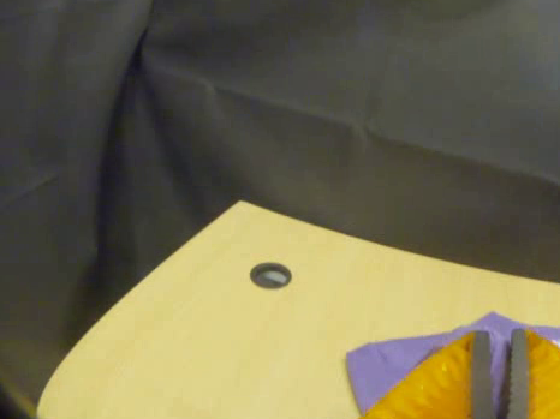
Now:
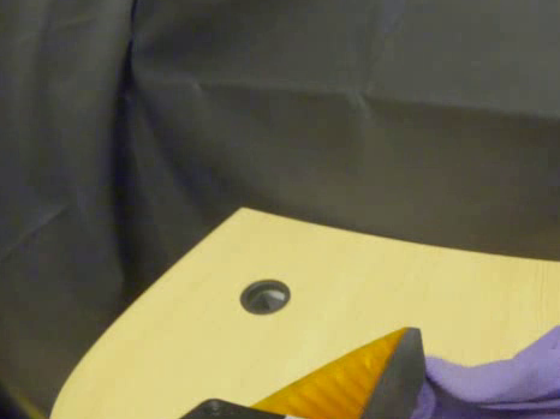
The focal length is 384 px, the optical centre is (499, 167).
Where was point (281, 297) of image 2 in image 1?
[282, 278]
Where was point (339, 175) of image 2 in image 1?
[331, 187]
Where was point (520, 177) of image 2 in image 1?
[473, 206]
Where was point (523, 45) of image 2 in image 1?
[491, 113]
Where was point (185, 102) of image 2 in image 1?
[196, 101]
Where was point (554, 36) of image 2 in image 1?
[515, 110]
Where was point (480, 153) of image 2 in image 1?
[446, 185]
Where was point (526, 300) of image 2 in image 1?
[467, 297]
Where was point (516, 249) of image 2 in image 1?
[460, 258]
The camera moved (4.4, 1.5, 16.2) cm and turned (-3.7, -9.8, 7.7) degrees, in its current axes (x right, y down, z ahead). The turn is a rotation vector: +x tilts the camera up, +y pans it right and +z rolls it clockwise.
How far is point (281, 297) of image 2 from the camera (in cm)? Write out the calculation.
In image 1: (282, 278)
Lens distortion: too large to triangulate
Depth by eye ~ 34.6 cm
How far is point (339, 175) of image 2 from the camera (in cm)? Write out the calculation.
In image 1: (331, 187)
Lens distortion: too large to triangulate
Depth by eye ~ 49.2 cm
